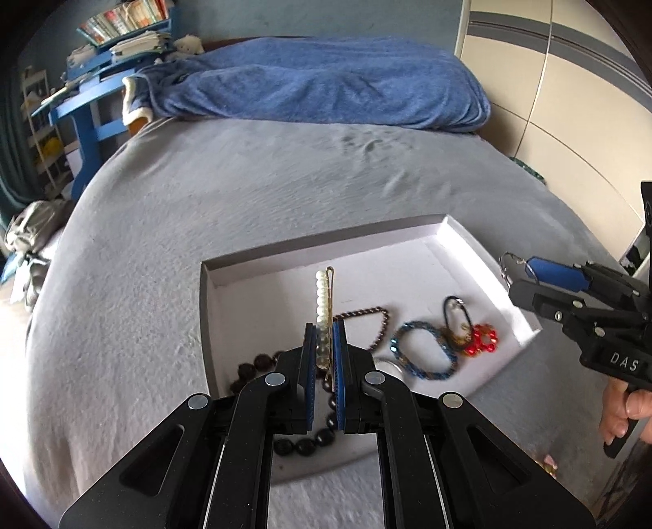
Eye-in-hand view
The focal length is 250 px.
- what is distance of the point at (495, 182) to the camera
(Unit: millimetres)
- 511 millimetres
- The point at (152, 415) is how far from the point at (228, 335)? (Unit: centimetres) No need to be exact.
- 10 centimetres
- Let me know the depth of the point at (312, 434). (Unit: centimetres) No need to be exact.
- 15 centimetres
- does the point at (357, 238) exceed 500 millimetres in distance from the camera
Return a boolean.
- False
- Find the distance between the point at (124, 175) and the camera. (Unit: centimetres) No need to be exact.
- 35 centimetres
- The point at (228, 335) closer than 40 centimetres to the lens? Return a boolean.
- True
